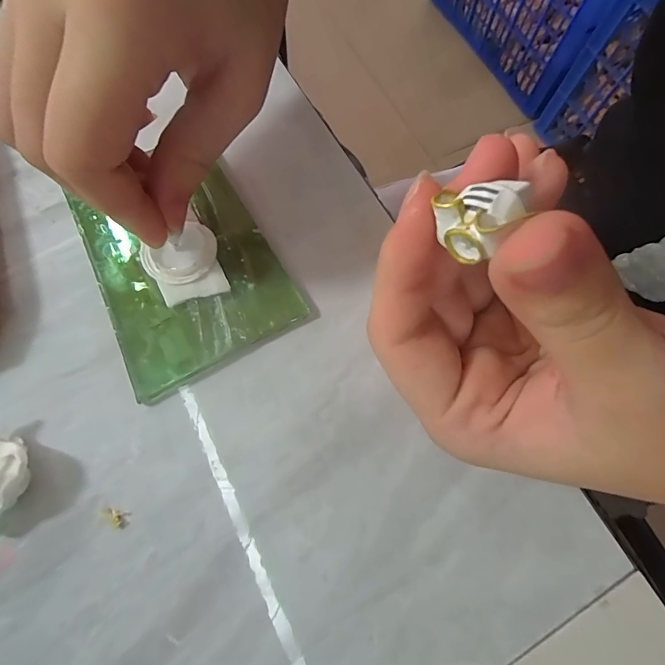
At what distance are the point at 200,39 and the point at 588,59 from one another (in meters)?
1.194

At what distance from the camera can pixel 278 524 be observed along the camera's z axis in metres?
0.138

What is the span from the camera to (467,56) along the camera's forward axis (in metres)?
1.177

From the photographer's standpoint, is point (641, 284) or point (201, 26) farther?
point (641, 284)

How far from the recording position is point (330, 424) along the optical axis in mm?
148

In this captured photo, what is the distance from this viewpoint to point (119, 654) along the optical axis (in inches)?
4.89

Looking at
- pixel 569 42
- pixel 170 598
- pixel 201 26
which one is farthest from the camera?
pixel 569 42

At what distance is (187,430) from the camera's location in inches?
5.75

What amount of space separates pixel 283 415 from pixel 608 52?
47.41 inches

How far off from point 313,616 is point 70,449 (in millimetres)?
97

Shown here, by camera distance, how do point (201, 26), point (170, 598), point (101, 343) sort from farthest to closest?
point (101, 343) > point (170, 598) > point (201, 26)

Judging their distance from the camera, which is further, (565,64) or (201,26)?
(565,64)

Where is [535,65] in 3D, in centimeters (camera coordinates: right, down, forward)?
(55.6, -73.9, 110.5)

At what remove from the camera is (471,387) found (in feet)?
0.371

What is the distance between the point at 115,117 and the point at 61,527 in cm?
12.6

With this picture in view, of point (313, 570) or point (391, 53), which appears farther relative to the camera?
point (391, 53)

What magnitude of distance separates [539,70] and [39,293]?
1.357 m

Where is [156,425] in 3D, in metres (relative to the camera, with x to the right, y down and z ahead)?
(-0.063, 0.033, 0.146)

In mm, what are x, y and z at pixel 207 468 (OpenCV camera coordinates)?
(-43, 46, 142)

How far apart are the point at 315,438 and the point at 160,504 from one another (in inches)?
2.16

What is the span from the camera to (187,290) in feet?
0.507

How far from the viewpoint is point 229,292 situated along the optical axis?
15.6 centimetres

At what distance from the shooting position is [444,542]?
0.139 m
